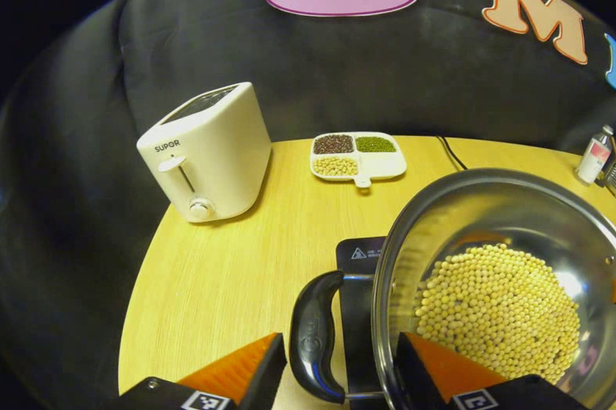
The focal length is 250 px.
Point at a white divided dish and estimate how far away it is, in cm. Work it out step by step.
Position in the image: (357, 156)
Edges: (309, 160), (406, 160)
Apparent span = 406 − 309 = 97 px
True span ≈ 16.2 cm
Depth = focal length × true span / apparent span = 250 × 16.2 / 97 = 41.8 cm
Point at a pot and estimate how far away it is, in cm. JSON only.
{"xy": [510, 301], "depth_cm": 18.4}
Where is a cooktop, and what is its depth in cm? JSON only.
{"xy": [363, 253], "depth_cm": 23.0}
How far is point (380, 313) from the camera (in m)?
0.124
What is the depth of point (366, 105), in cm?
41.6
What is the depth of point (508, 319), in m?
0.174
